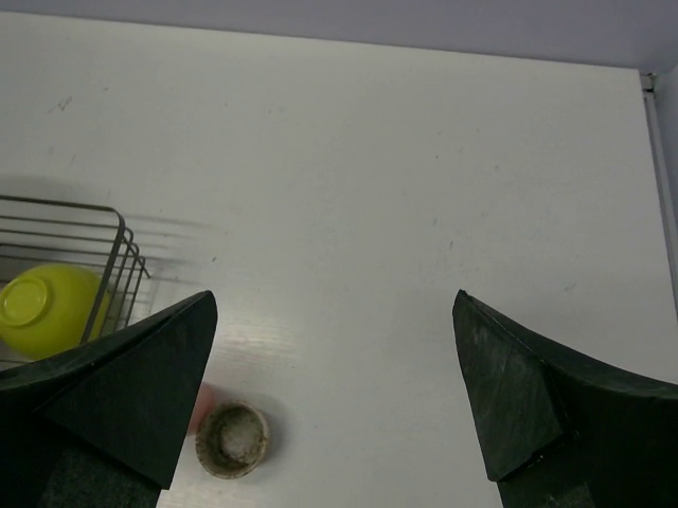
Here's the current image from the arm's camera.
For alignment with the bowl at (48, 302), is a left correction of the hand required? Reply YES or NO.
=> YES
how much distance between gripper fingers and the speckled cup
=> approximately 36.1 centimeters
depth from camera for the bowl at (48, 302)
=> approximately 42.3 centimeters
